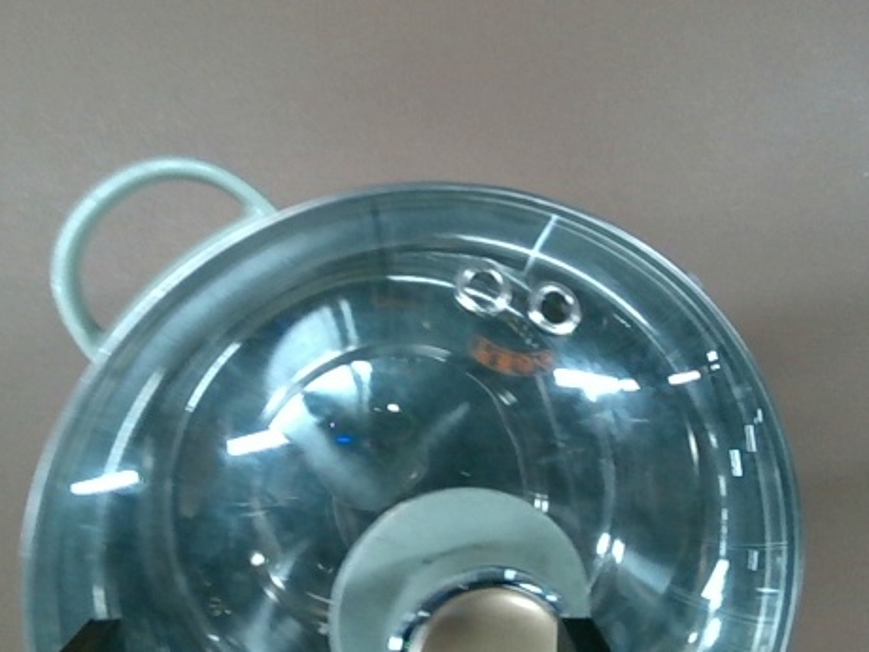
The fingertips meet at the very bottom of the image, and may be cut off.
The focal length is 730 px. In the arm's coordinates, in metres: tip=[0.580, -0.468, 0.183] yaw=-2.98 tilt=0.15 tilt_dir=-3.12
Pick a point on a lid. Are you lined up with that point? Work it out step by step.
Lid: at (393, 348)
Where the gripper would land: (338, 606)
Offset right in the picture ≈ 0.022 m
Offset up in the picture ≈ 0.059 m
Picture right, in the arm's axes = (cos(yaw), sin(yaw)) = (cos(-2.98), sin(-2.98)) = (-0.987, -0.161)
Picture up, in the arm's axes = (-sin(yaw), cos(yaw)) = (0.161, -0.987)
Move = offset right × picture right + offset up × picture up = 0.022 × (-0.987, -0.161) + 0.059 × (0.161, -0.987) = (-0.012, -0.062) m
New position = tip + move = (0.580, -0.468) + (-0.012, -0.062) = (0.568, -0.530) m
Distance to move = √((-0.012)² + (-0.062)²) = 0.063 m
Lined up (within 0.02 m)? 0.063 ≥ 0.02, so no
